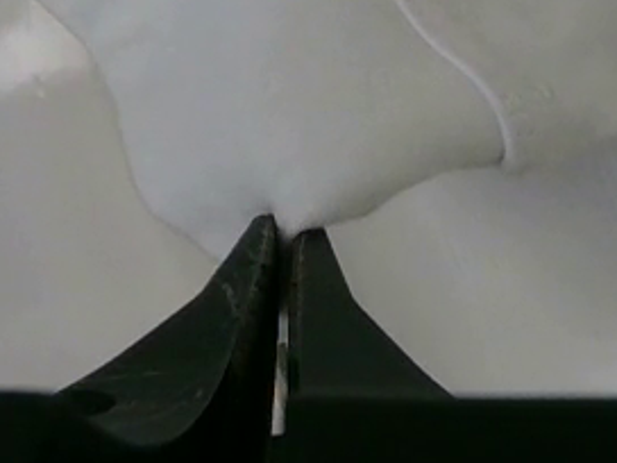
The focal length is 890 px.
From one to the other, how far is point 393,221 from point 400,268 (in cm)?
1.9

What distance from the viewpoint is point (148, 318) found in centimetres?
44.6

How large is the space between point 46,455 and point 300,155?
0.110 m

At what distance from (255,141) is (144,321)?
1.025 feet

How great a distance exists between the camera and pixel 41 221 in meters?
0.484

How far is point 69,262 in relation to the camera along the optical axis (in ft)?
1.569

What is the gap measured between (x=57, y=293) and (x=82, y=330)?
2.6cm

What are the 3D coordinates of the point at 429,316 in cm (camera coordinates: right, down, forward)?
(4.5, 3.1, 33.5)

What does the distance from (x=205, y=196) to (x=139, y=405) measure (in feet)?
0.274

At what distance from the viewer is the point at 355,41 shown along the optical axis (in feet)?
0.486

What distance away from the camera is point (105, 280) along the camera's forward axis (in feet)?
1.514

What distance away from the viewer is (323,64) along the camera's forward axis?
147 mm

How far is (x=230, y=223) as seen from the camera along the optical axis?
0.504 ft

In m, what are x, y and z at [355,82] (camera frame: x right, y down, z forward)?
(0.008, -0.025, 0.145)

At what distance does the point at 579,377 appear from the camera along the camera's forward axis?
301 mm

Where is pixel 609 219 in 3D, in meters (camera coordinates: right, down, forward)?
(0.093, -0.004, 0.275)

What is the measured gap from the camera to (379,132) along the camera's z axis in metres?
0.142
